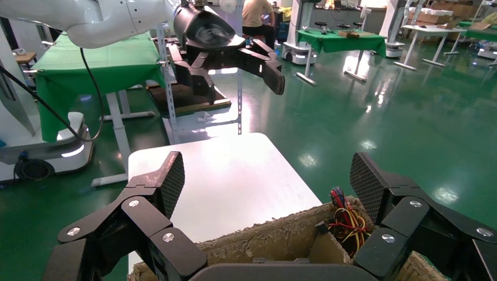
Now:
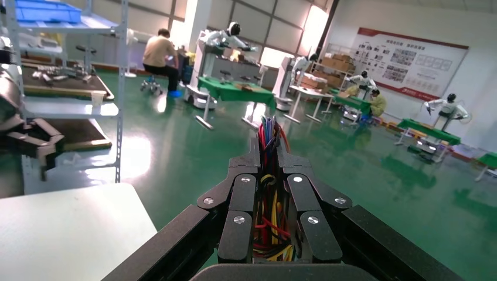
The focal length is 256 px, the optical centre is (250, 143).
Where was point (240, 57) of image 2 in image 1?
[336, 3]
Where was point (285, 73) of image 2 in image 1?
[396, 11]
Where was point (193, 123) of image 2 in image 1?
[293, 81]
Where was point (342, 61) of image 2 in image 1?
out of view
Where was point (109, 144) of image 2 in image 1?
[229, 103]
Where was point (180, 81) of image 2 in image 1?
[275, 40]
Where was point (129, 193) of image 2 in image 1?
[264, 141]
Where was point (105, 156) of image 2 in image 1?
[227, 114]
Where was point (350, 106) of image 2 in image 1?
[488, 41]
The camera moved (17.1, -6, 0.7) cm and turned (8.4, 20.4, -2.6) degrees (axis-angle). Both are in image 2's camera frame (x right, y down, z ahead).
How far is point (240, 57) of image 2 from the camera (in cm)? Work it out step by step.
Match in image 1: (336, 3)
Lens distortion: small
Corrected for the turn = (336, 3) rotated by (-8.4, -20.4, 2.6) degrees = (244, 56)
Disparity in x = 244 − 240 = 4 px, too small to triangulate
Depth by eye ≈ 727.5 cm
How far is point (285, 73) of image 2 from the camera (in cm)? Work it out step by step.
Match in image 1: (396, 11)
Lens distortion: small
Corrected for the turn = (396, 11) rotated by (-8.4, -20.4, 2.6) degrees = (291, 72)
Disparity in x = 291 − 285 = 6 px, too small to triangulate
Depth by eye ≈ 606.2 cm
